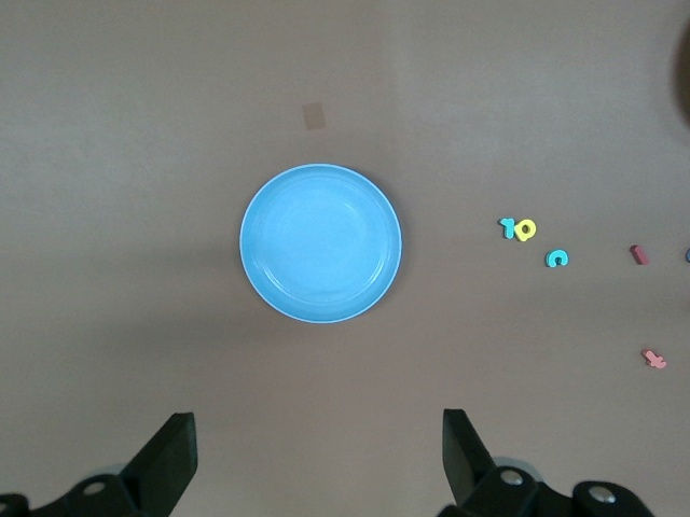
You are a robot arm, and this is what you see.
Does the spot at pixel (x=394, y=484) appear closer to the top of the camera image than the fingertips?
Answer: No.
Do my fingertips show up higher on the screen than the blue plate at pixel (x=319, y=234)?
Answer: No.
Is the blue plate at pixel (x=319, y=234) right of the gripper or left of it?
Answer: Left.
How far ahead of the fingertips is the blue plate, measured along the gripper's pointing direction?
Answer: 36.9 centimetres.
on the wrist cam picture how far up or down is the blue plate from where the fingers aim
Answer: Up: 6.6 centimetres.
